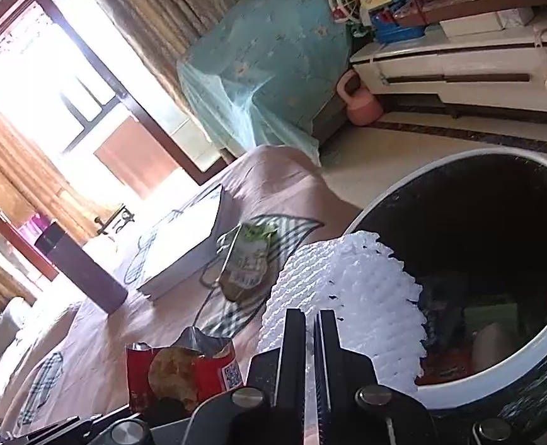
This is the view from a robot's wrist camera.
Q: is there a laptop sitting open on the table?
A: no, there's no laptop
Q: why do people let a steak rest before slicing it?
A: so it keeps more of its juices
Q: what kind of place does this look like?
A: it looks like an indoor room with a wooden table beside a bright window.
Q: The green packet @ 249,260 is less than 30 inches from camera, true?
A: Yes
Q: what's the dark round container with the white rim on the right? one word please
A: bin
